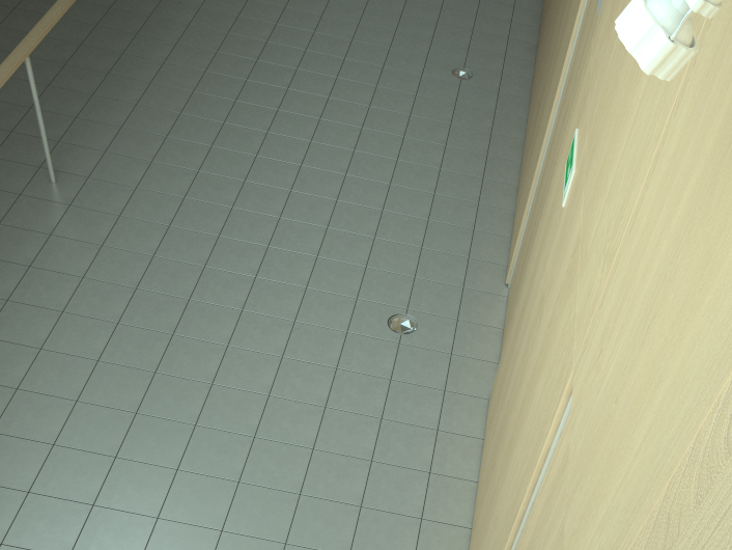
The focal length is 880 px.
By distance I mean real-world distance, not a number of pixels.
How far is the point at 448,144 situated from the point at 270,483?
11.7ft

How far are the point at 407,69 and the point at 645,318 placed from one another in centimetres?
663

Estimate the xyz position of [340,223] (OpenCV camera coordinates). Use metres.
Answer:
(-0.17, -0.32, 6.35)

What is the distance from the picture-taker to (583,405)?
2115 mm

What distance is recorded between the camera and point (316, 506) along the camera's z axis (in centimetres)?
443

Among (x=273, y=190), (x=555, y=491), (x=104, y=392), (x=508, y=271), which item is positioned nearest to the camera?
(x=555, y=491)

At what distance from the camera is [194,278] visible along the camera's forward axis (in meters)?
5.75

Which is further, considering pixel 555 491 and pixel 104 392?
pixel 104 392

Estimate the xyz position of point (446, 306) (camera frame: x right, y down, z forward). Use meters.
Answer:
(0.51, 0.20, 5.79)

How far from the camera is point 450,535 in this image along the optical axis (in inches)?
172

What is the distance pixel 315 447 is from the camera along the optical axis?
15.6ft

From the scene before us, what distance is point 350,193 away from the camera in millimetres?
6638

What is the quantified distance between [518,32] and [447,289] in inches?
148

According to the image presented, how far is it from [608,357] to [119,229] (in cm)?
461

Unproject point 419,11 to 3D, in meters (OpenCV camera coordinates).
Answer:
(0.50, -2.23, 8.93)

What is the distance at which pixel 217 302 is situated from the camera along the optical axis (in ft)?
18.4

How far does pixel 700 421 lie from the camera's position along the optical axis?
1.19m

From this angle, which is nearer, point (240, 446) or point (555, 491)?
point (555, 491)

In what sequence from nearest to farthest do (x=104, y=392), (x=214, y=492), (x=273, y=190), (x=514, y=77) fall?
1. (x=214, y=492)
2. (x=104, y=392)
3. (x=273, y=190)
4. (x=514, y=77)

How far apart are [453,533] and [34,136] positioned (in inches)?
165

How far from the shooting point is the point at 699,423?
1196 mm

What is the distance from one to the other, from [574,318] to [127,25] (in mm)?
6354
